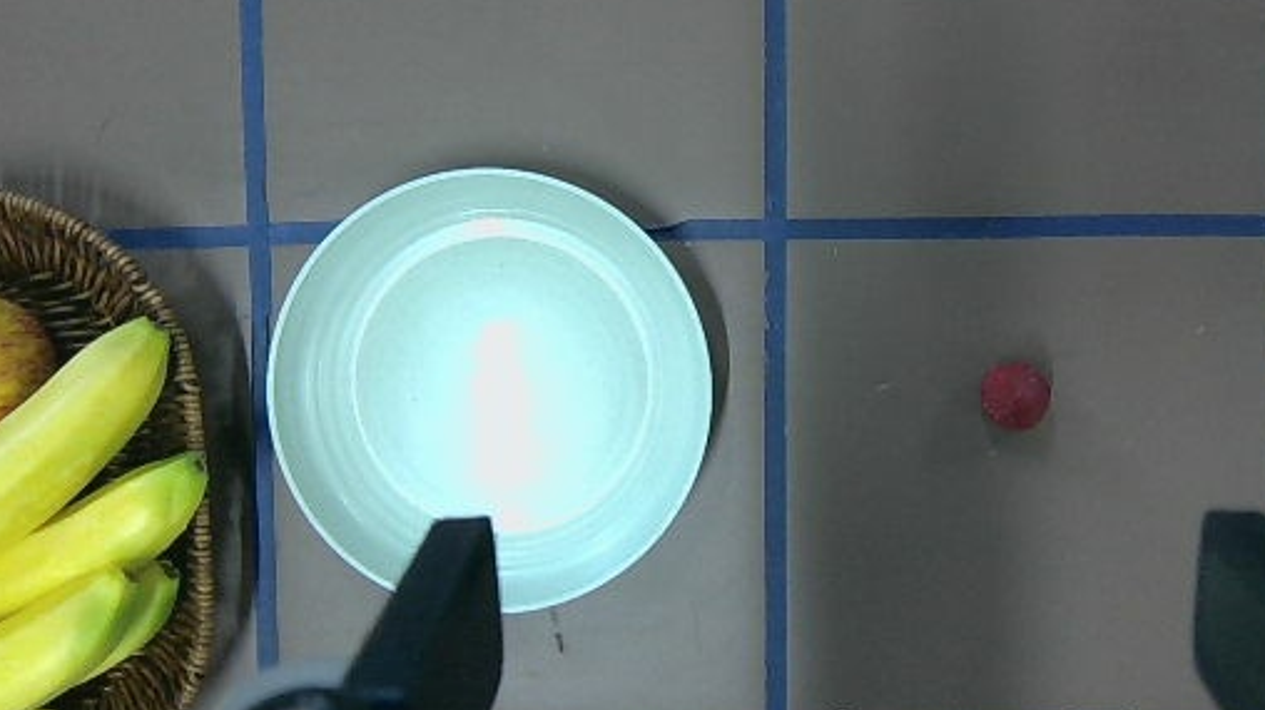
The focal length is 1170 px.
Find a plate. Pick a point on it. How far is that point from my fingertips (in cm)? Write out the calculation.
Where the fingertips would meet: at (846, 540), depth ≈ 15.9 cm
Plate: at (489, 350), depth ≈ 52.9 cm
Ahead = object depth − fingertip depth = 52.9 − 15.9 = 37.0 cm
Right of the fingertips ≈ -13.5 cm
Down from the fingertips ≈ 0.3 cm
Total distance = √(ahead² + right² + down²) = √(37.0² + (-13.5)² + 0.3²) = 39.4 cm
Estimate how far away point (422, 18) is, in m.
0.525
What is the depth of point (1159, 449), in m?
0.540
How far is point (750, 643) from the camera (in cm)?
54.3
